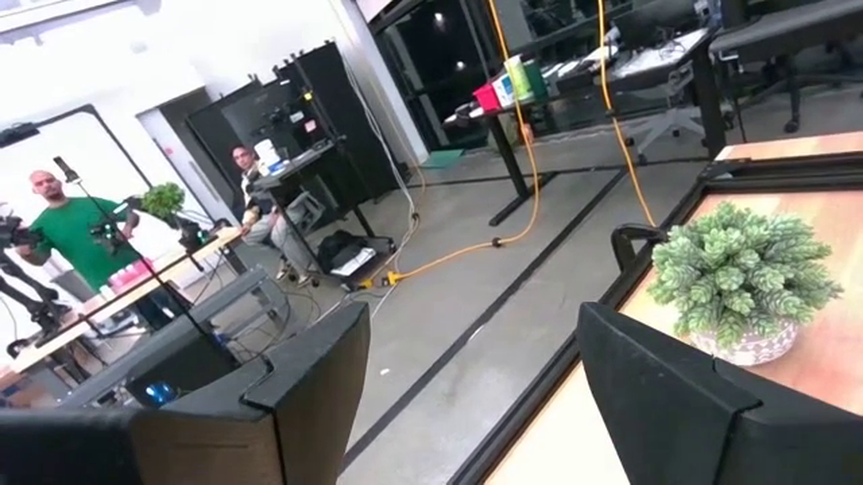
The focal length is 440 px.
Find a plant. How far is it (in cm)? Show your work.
Location: (745, 282)
Edge pixels: (717, 210), (764, 335)
Apparent size = √((764 - 717)² + (335 - 210)²) = 134 px
Real size ≈ 12.6 cm
Distance from the camera = focal length · real size / apparent size = 440 · 12.6 / 134 = 41.4 cm
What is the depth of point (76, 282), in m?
2.836
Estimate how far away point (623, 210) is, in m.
2.789
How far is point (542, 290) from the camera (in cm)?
240.6
